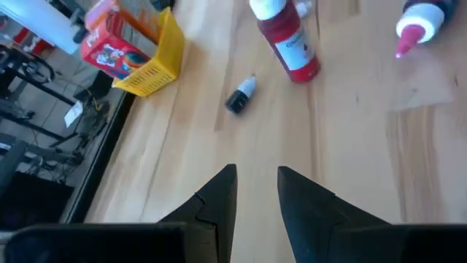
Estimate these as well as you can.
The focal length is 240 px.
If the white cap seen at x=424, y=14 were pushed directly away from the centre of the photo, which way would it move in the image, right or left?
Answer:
right
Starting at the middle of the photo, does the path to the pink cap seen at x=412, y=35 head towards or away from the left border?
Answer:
away from
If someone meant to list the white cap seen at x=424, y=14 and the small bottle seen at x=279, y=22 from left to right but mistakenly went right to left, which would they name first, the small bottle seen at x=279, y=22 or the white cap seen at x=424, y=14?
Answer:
the white cap
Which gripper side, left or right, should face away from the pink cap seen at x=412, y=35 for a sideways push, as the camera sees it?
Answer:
left
